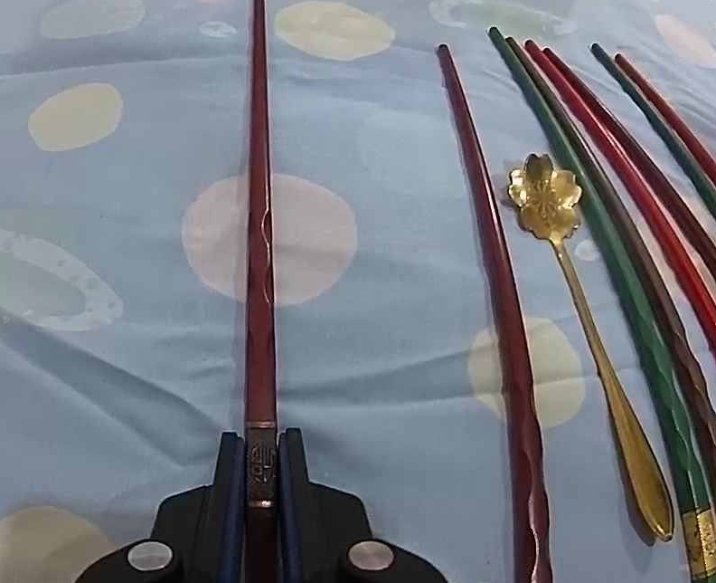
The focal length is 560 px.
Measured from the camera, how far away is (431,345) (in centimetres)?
14.3

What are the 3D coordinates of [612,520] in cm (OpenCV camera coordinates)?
(6.8, 5.7, 12.5)

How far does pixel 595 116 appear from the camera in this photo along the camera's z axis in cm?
20.3

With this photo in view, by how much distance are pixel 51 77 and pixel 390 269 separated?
14.7 centimetres

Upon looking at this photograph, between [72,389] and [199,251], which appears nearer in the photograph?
[72,389]

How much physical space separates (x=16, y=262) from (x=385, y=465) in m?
0.115

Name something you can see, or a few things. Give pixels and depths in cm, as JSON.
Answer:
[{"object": "dark red chopstick", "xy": [260, 224], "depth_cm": 15.2}]

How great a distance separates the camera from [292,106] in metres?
0.181

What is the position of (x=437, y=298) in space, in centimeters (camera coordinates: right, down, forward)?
(2.2, 0.2, 15.0)

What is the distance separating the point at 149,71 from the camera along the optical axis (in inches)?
7.21

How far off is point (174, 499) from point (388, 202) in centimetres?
10.5

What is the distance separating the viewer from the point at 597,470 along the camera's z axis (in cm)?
13.2

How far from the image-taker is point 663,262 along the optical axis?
17.2 cm

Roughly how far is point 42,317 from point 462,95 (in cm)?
15.8

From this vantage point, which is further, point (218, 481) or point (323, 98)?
point (323, 98)

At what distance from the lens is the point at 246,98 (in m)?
0.181

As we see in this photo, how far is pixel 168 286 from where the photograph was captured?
140 mm

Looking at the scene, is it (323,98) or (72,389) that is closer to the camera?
(72,389)
